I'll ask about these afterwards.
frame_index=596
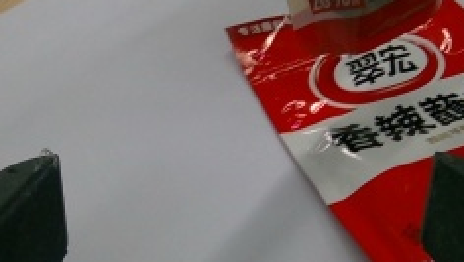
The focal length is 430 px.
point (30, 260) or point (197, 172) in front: Point (30, 260).
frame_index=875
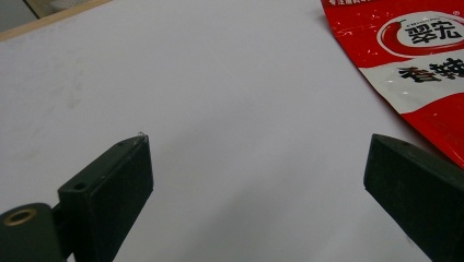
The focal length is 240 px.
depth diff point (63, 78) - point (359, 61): 0.034 m.
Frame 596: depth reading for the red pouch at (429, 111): 0.251 m.
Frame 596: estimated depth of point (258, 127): 0.265 m.
